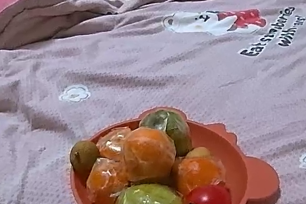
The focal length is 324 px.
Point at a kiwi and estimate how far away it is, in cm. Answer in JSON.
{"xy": [84, 155], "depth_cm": 24.6}
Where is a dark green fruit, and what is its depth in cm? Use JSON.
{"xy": [170, 124], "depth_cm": 25.5}
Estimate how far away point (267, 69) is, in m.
0.384
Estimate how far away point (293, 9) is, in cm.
58.1
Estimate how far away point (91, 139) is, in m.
0.287
